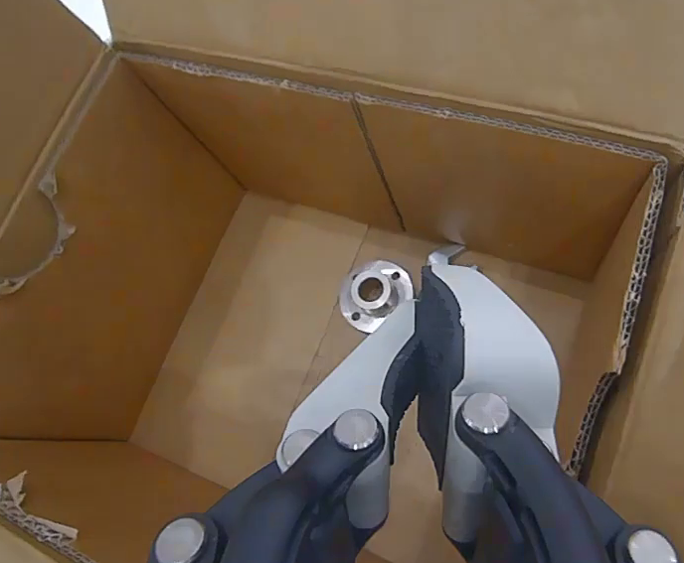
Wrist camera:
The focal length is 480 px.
How far away from the viewer does the spot at pixel (537, 307) sit (cm)?
roughly 31.6 centimetres
Distance of the spot at pixel (300, 375) from the lens (cm)?
roughly 35.6 centimetres
Could you estimate how far the spot at pixel (189, 71) is from the camera (cm)?
roughly 26.0 centimetres
Which has more distance from the camera: the spot at pixel (329, 459) or the spot at pixel (288, 299)?
the spot at pixel (288, 299)
How far back from the lens is the spot at pixel (230, 287) (cm)?
roughly 39.8 centimetres
